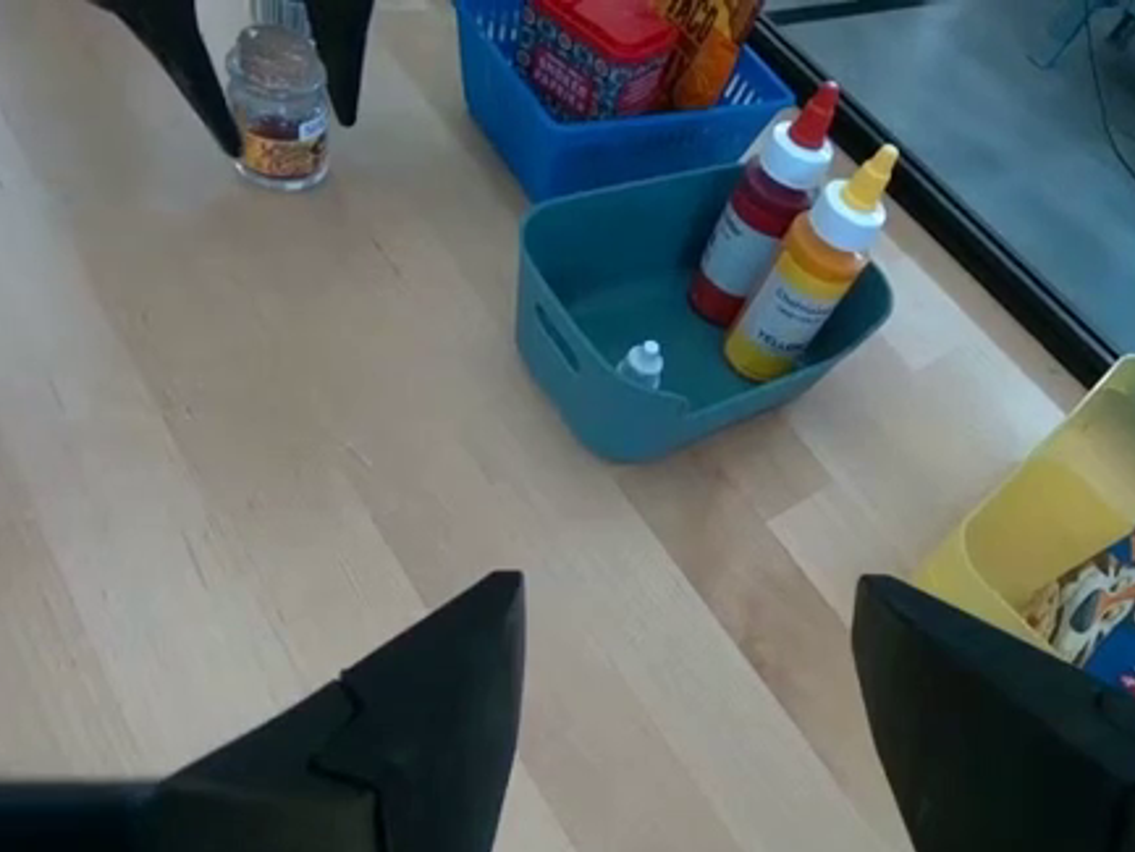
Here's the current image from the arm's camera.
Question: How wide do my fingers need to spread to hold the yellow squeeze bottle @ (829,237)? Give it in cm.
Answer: ~3.2 cm

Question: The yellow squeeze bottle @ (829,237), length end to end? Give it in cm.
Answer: ~11.7 cm

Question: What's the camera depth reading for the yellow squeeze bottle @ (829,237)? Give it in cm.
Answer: ~33.7 cm

